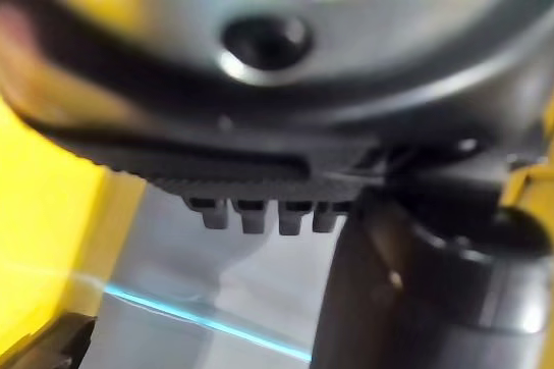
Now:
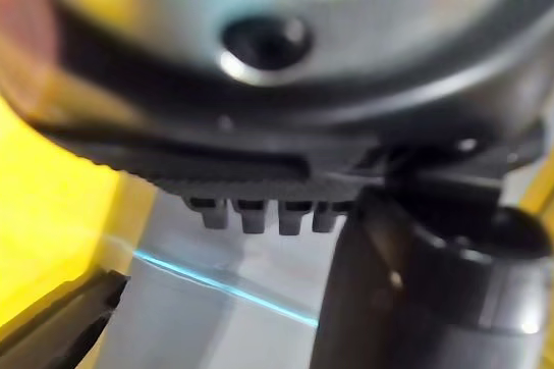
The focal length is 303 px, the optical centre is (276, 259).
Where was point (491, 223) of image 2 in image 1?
on the gripper
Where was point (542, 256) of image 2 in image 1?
on the gripper
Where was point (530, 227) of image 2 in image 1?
on the gripper
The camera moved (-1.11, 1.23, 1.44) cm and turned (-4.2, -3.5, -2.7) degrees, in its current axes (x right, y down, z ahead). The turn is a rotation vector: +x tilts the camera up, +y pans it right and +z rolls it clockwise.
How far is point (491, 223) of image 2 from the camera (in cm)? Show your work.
Match in image 1: it moves with the camera, so can't triangulate
Estimated depth ~ 5.2 cm
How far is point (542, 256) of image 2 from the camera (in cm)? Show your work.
Match in image 1: it moves with the camera, so can't triangulate
Estimated depth ~ 4.8 cm
